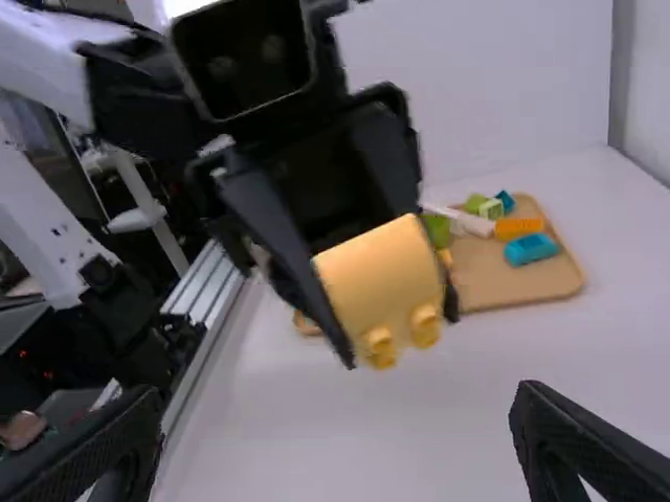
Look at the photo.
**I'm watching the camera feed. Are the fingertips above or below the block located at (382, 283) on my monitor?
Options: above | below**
below

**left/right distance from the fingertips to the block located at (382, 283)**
1.2cm right

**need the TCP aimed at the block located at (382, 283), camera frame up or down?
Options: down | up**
up

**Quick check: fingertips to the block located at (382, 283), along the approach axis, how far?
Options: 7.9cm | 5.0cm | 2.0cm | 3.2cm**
3.2cm

